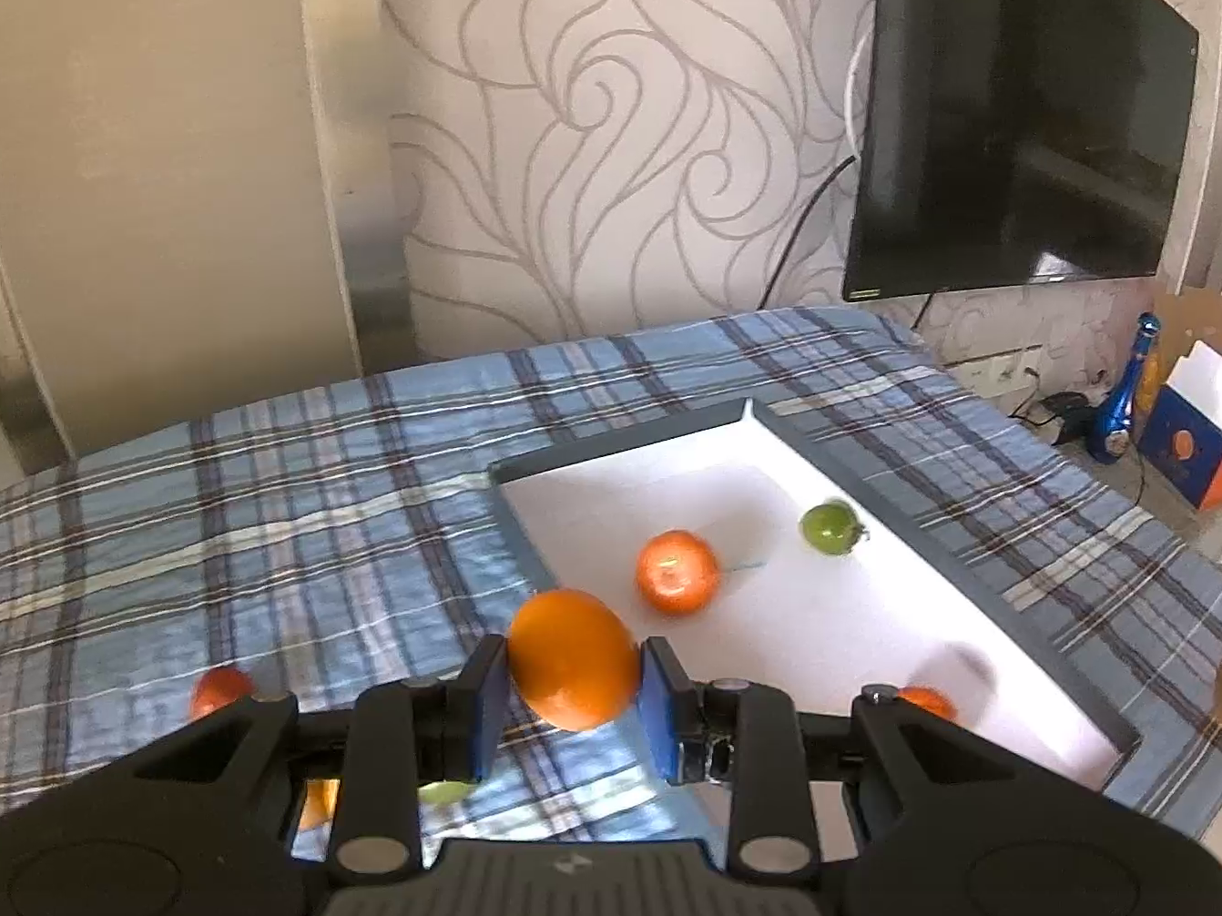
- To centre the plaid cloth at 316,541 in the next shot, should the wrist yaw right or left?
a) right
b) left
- b)
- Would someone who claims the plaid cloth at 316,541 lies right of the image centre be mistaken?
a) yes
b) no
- a)
